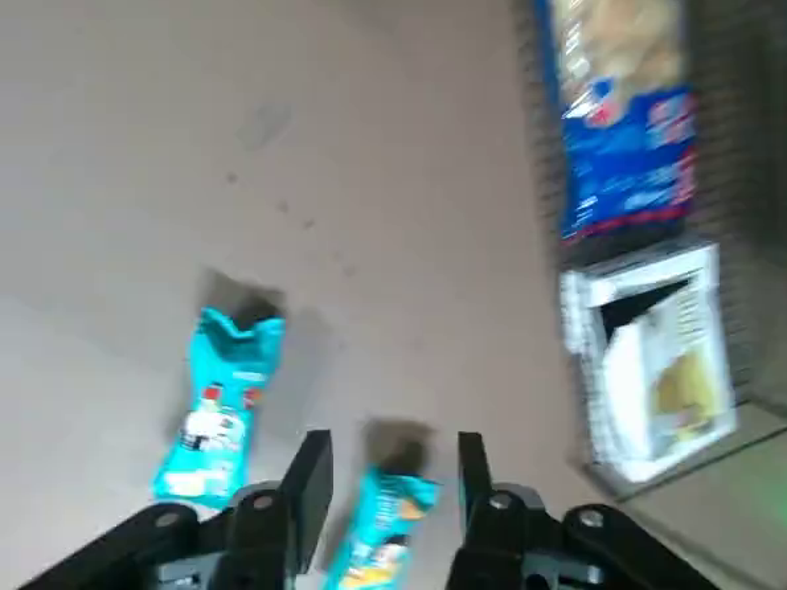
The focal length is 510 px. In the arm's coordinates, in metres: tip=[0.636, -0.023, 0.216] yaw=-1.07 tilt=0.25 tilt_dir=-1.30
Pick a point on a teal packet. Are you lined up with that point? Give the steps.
Teal packet: at (372, 557)
Going straight down, the gripper lands at: (341, 304)
Offset right in the picture ≈ 0.011 m
Offset up in the picture ≈ -0.174 m
Picture right, in the arm's axes = (cos(yaw), sin(yaw)) = (cos(-1.07), sin(-1.07)) = (0.480, -0.877)
Picture up, in the arm's axes = (-sin(yaw), cos(yaw)) = (0.877, 0.480)
Move = offset right × picture right + offset up × picture up = 0.011 × (0.480, -0.877) + (-0.174) × (0.877, 0.480) = (-0.147, -0.093) m
Goal = tip + move = (0.636, -0.023) + (-0.147, -0.093) = (0.489, -0.116) m
Length of the move = √((-0.147)² + (-0.093)²) = 0.174 m
Lined up (within 0.02 m)? 0.174 ≥ 0.02, so no
